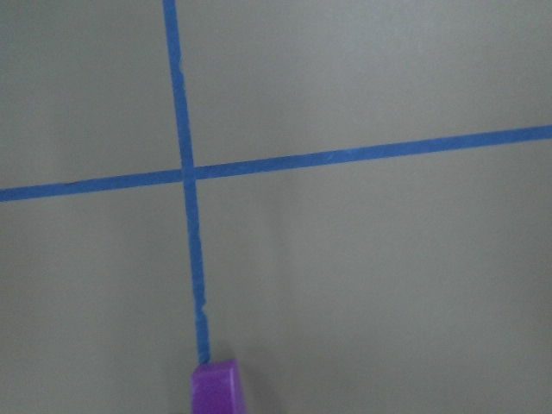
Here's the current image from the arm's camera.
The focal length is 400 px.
### What is the depth value of the surface at x=494, y=280?
29.2 cm

### I want to know how far the surface at x=15, y=61 is from the camera.
32.1 cm

### what is distance between the surface at x=494, y=280 and the surface at x=71, y=118
34.8 cm

### Estimate depth: the surface at x=272, y=50.
30.7 cm

### How far do you reckon the surface at x=3, y=59 is from the surface at x=88, y=79?
7.5 cm

### Estimate the true distance between the surface at x=15, y=61 and the surface at x=128, y=191.
14.3 cm

### depth from camera for the surface at x=71, y=118
31.7 cm

